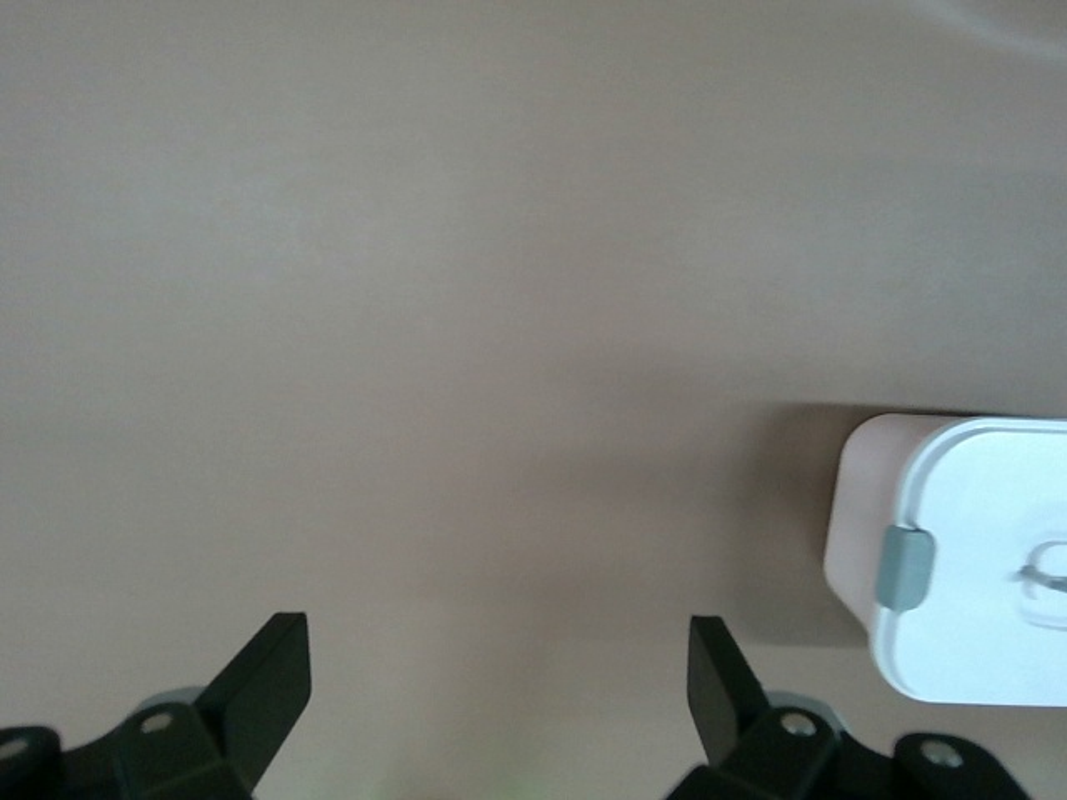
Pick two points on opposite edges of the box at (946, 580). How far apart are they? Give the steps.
True span ≈ 23.1 cm
Endpoints: (946, 417), (946, 700)
Apparent span = 700 - 417 = 283 px
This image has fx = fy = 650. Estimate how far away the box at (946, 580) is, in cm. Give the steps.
Depth = focal length * true span / apparent span = 650 * 23.1 / 283 = 53.1 cm
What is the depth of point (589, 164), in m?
0.573
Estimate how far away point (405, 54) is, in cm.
54.6
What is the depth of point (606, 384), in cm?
61.0
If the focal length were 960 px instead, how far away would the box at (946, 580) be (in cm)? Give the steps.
Depth = focal length * true span / apparent span = 960 * 23.1 / 283 = 78.4 cm
